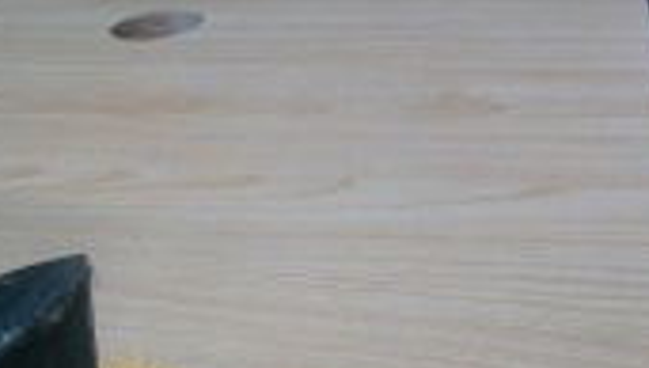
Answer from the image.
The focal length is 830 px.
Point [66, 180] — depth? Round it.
It's roughly 30 centimetres from the lens.
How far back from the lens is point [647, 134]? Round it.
Looks like 29 centimetres.
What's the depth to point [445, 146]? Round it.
The depth is 30 centimetres.
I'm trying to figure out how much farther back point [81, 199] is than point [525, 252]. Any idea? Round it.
Point [81, 199] is farther by 5 centimetres.
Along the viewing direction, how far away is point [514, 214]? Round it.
It's about 25 centimetres away.
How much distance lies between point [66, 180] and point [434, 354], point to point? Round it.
Just about 16 centimetres.
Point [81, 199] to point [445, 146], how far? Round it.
Estimated: 13 centimetres.
